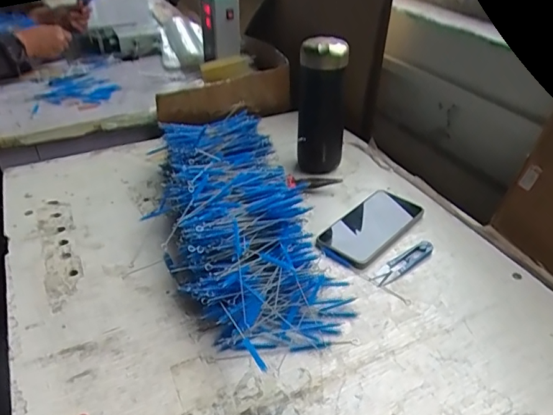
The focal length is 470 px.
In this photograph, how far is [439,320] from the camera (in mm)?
519

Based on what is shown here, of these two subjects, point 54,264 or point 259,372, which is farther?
point 54,264

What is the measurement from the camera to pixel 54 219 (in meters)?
0.67

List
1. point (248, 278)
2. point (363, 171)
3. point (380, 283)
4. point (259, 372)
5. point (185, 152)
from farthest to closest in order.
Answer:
point (363, 171) > point (185, 152) > point (380, 283) > point (248, 278) > point (259, 372)

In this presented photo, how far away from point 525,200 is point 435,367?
0.30 meters

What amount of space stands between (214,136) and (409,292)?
1.200ft

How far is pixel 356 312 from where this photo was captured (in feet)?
1.72

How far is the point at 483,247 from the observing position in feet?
2.07

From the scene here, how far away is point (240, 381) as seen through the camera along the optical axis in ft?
1.47

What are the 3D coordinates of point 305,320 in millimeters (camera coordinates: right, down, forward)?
(31, 120, 497)

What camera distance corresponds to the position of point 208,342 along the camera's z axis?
0.48m

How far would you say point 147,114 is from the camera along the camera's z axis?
913mm

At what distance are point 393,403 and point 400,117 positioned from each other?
0.64 metres

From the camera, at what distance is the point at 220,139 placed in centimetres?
72.0

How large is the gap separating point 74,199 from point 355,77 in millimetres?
553

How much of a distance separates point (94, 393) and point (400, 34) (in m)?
0.77

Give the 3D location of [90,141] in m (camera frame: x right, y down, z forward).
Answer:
(-0.347, -0.124, 0.873)

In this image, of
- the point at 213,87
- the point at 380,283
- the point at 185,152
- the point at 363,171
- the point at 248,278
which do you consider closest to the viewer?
the point at 248,278

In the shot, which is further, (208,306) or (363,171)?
(363,171)

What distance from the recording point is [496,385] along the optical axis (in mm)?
452

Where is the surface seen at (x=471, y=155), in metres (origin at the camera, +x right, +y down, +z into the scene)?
(0.344, -0.093, 0.824)

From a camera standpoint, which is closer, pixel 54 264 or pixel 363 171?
pixel 54 264

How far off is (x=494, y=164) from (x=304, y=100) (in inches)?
13.38
